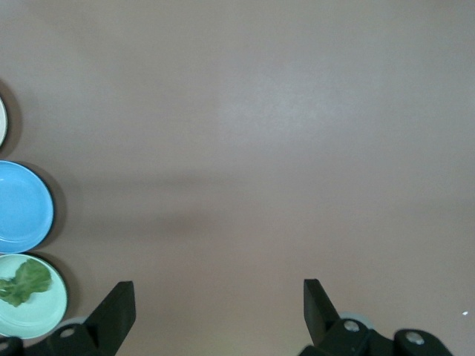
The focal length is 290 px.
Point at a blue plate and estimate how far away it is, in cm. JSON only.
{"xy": [27, 214], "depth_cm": 60.9}
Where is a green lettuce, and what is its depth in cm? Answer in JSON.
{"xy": [32, 278], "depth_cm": 60.8}
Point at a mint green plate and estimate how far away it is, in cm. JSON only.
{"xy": [28, 320], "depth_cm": 64.6}
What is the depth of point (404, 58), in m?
0.579
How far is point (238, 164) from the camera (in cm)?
60.7
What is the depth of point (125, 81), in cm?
58.0
